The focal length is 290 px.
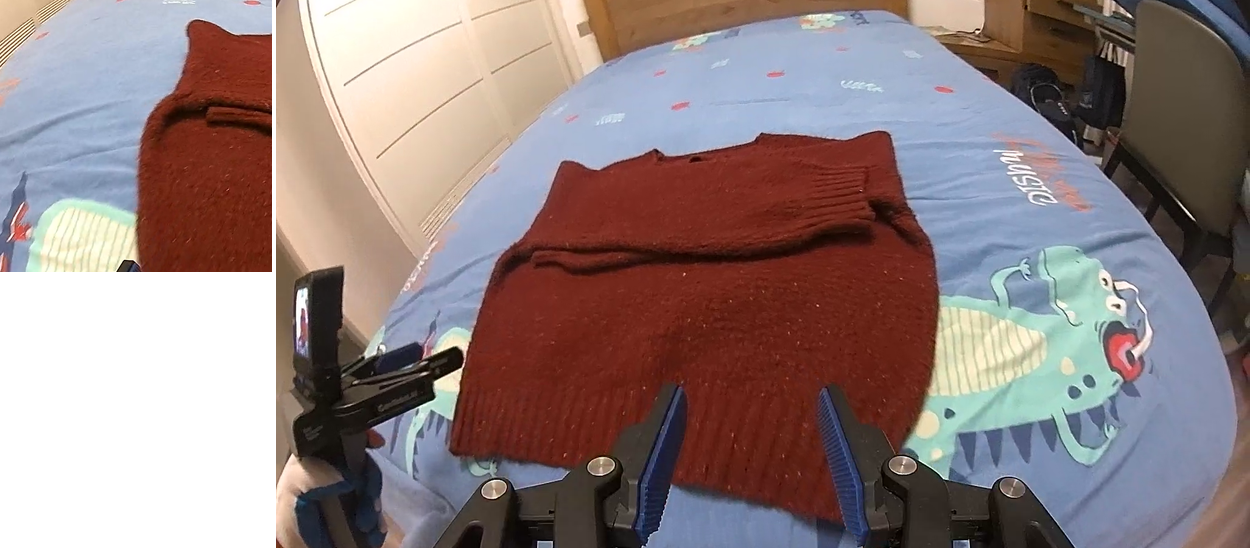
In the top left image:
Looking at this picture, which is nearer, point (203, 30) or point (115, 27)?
point (203, 30)

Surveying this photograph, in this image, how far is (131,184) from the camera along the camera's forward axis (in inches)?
10.64

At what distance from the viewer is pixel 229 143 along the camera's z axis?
25.9cm

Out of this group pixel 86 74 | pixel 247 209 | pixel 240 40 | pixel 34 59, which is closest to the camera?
pixel 247 209

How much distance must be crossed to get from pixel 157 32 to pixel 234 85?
292 mm

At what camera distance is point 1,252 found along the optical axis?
26.4 cm

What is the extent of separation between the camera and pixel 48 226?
0.267 metres

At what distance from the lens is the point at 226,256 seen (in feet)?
0.605

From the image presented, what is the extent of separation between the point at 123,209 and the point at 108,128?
0.120 metres

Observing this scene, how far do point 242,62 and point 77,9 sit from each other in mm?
712

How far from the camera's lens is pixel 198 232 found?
0.203 m

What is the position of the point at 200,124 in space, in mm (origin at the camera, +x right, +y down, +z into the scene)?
(63, -12, 284)

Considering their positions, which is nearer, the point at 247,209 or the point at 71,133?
the point at 247,209

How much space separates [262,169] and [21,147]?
1.005ft

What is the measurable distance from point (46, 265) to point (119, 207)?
0.088 metres

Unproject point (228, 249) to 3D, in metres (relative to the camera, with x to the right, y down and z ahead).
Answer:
(0.065, 0.081, 0.187)

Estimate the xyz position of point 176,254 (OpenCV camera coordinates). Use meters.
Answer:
(0.027, 0.086, 0.197)

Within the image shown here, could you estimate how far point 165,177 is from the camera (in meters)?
0.246

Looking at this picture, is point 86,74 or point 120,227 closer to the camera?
point 120,227

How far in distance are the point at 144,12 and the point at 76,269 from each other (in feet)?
2.002

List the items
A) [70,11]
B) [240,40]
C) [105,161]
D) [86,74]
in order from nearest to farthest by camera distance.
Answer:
[105,161] < [240,40] < [86,74] < [70,11]

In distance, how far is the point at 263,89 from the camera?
299 mm

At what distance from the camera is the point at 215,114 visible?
0.284 m
